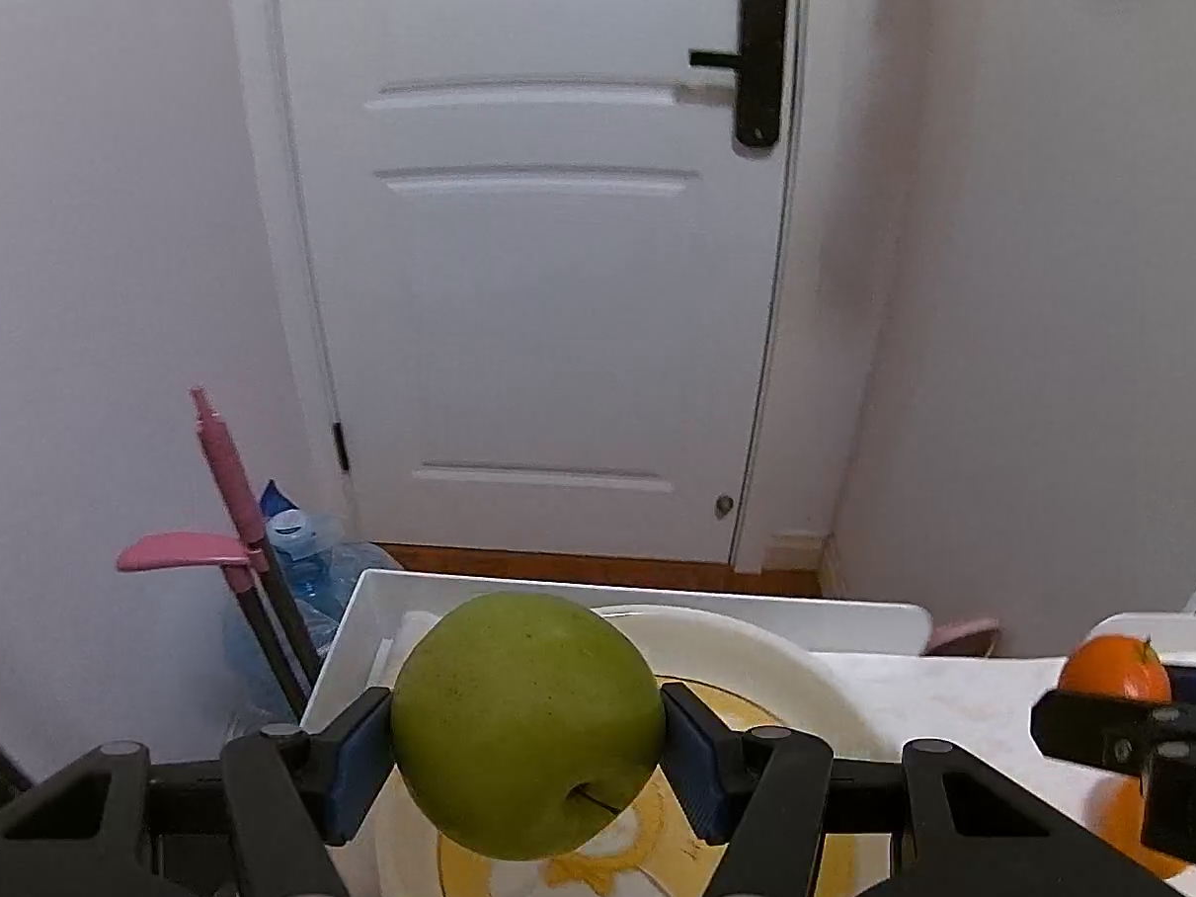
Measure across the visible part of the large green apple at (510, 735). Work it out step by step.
Physical size ≈ 4.9 cm
Edges: (428, 818), (616, 630)
Size in pixels = √((616 − 428)² + (818 − 630)²) = 266 px
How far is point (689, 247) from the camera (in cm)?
104.3
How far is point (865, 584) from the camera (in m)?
1.153
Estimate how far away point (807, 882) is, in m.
0.065
